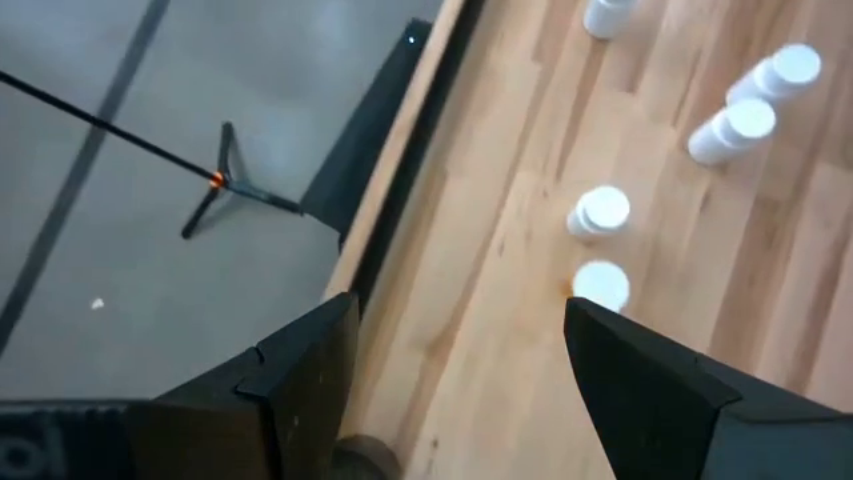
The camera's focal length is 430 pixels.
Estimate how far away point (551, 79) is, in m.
0.455
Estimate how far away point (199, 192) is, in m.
1.405
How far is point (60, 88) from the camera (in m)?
1.544
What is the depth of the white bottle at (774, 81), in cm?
37.1
